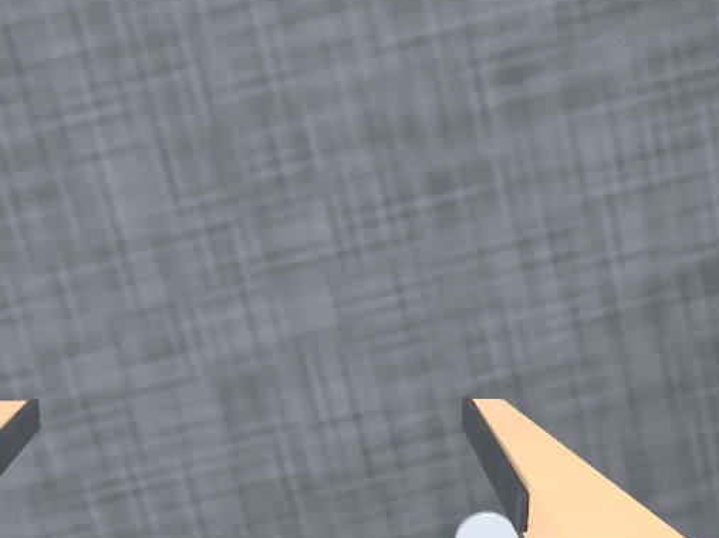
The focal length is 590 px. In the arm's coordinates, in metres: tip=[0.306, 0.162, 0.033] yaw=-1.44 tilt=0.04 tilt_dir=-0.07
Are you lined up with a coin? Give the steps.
Coin: at (486, 531)
Where the gripper would land: (266, 322)
Gap right in the picture ≈ 0.079 m
Gap up in the picture ≈ -0.077 m
Picture right, in the arm's axes = (cos(yaw), sin(yaw)) = (cos(-1.44), sin(-1.44)) = (0.130, -0.991)
Picture up, in the arm's axes = (-sin(yaw), cos(yaw)) = (0.991, 0.130)
Move = gap right * picture right + gap up * picture up = 0.079 * (0.130, -0.991) + (-0.077) * (0.991, 0.130) = (-0.066, -0.088) m
Goal = tip + move = (0.306, 0.162) + (-0.066, -0.088) = (0.240, 0.074) m
Length of the move = sqrt((-0.066)^2 + (-0.088)^2) = 0.110 m
Lined up (within 0.02 m)? 0.110 >= 0.02, so no
